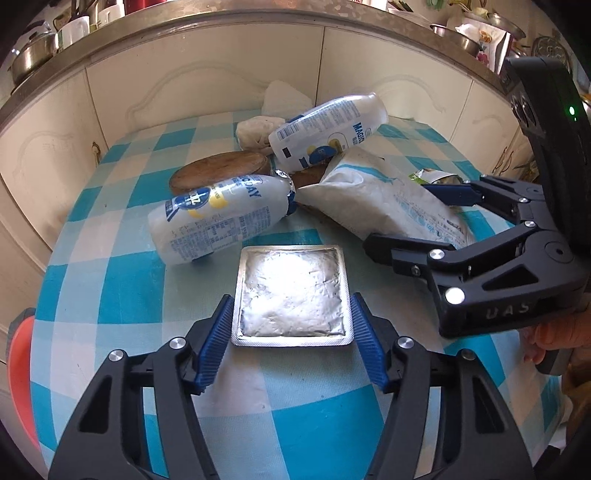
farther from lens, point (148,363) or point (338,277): Point (338,277).
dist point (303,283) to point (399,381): 7.4 cm.
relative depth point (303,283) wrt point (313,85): -20.2 cm.
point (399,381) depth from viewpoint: 5.6 cm.
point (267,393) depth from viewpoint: 9.7 cm.
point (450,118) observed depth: 40.8 cm.
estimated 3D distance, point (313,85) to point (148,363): 41.8 cm.
